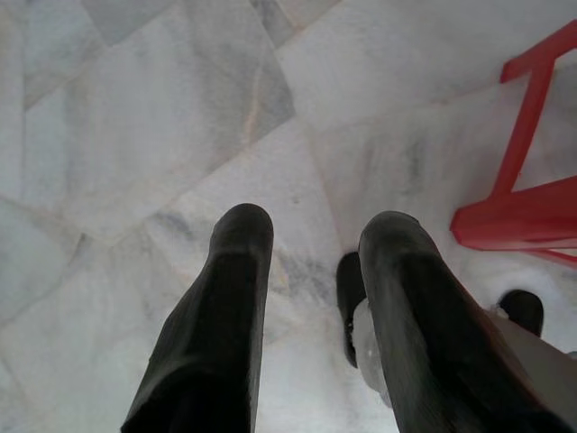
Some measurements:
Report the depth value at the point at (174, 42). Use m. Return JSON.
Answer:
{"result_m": 0.721}
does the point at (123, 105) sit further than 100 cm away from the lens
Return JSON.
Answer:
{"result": false}
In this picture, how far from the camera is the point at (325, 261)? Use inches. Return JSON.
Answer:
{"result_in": 26.3}
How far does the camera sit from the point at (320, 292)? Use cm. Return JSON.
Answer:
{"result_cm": 66.6}
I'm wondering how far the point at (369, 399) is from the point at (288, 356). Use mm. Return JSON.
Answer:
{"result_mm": 162}
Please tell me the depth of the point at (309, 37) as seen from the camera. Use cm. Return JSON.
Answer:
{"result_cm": 68.9}
